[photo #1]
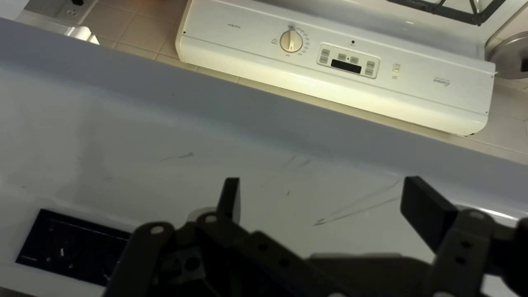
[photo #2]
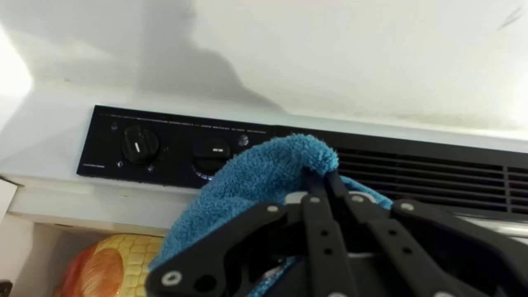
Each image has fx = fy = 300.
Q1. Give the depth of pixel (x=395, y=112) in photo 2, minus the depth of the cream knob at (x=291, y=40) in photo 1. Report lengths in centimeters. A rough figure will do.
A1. -51 cm

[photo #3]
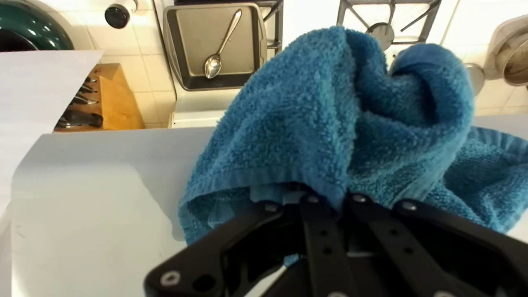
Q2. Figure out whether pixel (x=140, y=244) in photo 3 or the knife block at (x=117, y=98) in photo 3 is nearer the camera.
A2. Pixel (x=140, y=244) in photo 3

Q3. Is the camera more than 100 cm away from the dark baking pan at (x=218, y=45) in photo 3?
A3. No

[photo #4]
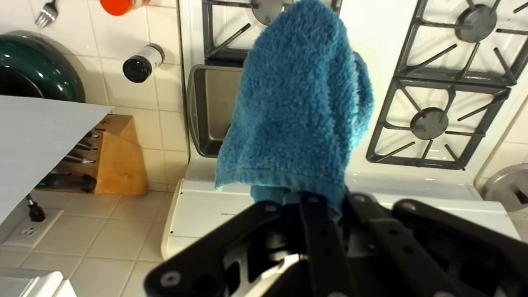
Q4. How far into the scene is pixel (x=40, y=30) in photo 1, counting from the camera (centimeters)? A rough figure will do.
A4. 20 cm

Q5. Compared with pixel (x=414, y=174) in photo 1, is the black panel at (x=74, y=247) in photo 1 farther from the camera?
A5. Yes

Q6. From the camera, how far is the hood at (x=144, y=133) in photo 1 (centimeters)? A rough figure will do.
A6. 20 cm

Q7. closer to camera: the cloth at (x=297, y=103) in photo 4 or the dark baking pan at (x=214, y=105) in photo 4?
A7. The cloth

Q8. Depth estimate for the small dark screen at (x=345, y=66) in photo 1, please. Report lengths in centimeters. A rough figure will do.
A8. 72 cm

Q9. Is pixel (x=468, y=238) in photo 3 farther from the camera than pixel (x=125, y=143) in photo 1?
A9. No

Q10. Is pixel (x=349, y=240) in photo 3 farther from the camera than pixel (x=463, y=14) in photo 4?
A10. No

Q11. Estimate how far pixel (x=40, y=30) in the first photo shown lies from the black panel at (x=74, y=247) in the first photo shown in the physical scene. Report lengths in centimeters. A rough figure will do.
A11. 19 cm

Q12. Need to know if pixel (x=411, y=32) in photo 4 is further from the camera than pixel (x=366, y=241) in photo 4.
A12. Yes

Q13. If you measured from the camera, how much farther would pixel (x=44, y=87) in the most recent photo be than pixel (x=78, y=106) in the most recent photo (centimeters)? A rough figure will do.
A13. 11 cm

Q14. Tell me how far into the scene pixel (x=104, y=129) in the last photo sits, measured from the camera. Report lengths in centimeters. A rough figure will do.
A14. 65 cm

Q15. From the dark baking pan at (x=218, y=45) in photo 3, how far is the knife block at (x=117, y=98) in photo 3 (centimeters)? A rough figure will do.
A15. 29 cm

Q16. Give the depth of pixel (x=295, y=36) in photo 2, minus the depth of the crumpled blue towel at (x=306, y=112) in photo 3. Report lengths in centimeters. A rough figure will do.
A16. 5 cm

